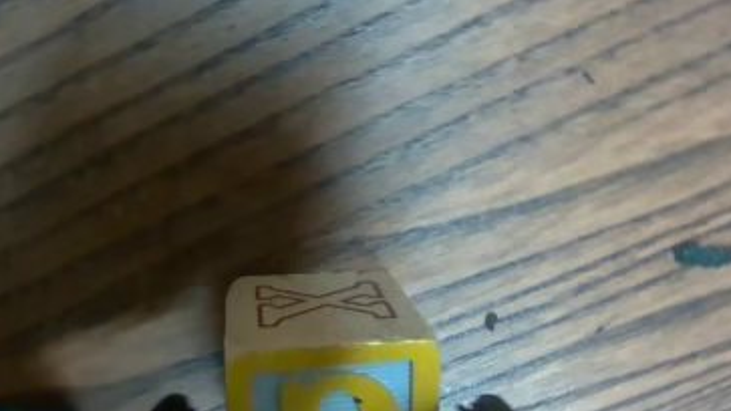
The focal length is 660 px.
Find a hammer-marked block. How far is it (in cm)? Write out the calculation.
Pixel: (331, 345)
Edges: (227, 407), (437, 399)
Span in the image = sqrt((437 - 227)^2 + (407 - 399)^2) = 210 px
True span: about 2.9 cm
Depth = focal length * true span / span in the image = 660 * 2.9 / 210 = 9.1 cm
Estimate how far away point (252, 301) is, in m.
0.103
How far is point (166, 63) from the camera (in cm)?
10.7
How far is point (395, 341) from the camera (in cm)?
9.0
